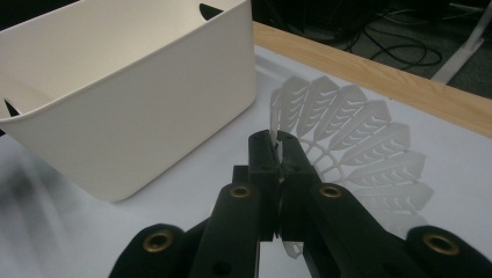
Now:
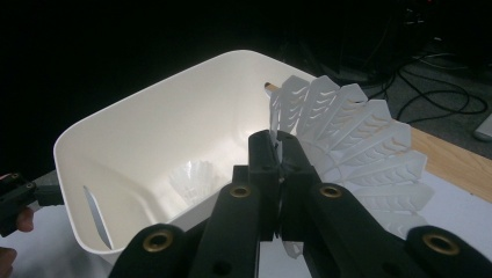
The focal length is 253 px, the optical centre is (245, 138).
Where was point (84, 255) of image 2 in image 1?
[27, 180]
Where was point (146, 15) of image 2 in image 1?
out of view
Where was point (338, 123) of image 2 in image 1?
moved
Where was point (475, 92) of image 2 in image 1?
[432, 45]
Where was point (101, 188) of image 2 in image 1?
[32, 106]
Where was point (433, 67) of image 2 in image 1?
[396, 23]
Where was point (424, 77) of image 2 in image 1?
[387, 33]
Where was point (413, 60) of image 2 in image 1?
[377, 17]
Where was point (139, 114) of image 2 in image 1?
[67, 32]
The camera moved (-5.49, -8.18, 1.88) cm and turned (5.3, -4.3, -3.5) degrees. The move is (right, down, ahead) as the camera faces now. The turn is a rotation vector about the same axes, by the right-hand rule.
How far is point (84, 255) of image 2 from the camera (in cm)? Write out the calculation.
Same point in image 1: (27, 180)
Lens distortion: small
Without the rotation = (27, 180) rotated by (-5.3, 4.3, 3.5) degrees = (52, 189)
Shift in y = 189 − 255 = -66 px
Pixels from centre = 189 − 138 = 51 px
Depth = (focal length × move down − pixels from centre × move ahead) / shift = (253 × (-8.18) − 51 × 1.88) / (-66) = (-2069.54 − 95.88) / (-66) = -2165.42 / (-66) = 32.8 cm
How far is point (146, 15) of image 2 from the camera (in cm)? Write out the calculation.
Same point in image 1: out of view, so can't triangulate
Estimated depth ≈ 110.0 cm
